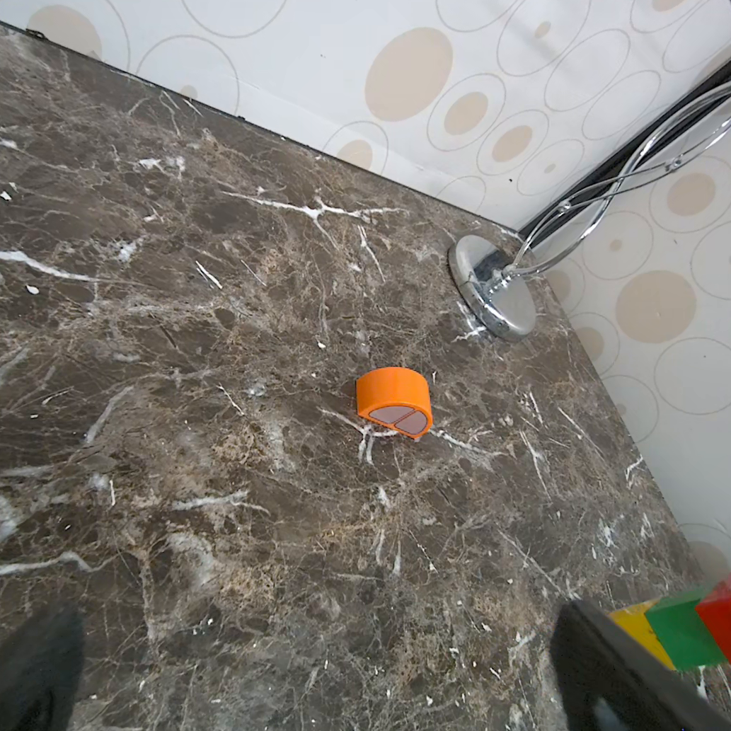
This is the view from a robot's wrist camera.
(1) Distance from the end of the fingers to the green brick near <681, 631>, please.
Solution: Roughly 30.2 cm.
